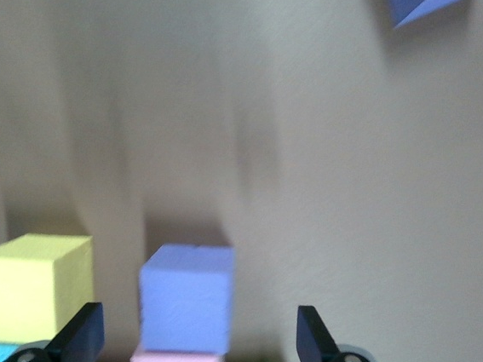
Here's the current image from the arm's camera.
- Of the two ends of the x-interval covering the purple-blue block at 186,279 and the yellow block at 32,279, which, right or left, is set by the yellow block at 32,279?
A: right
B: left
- B
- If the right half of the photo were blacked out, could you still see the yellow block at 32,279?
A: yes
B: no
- A
